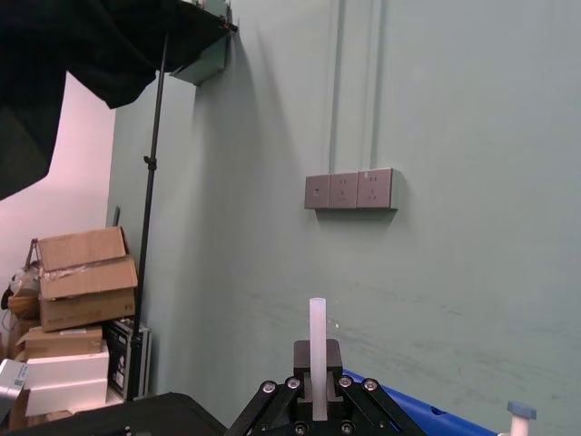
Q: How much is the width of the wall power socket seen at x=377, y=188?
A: roughly 0.083 metres
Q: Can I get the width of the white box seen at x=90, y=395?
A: About 0.106 metres.
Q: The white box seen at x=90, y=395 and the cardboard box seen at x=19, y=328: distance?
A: Around 0.604 metres, point to point.
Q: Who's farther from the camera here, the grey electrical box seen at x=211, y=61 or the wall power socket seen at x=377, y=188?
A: My answer is the grey electrical box.
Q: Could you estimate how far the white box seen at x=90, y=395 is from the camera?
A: 1.510 metres, roughly.
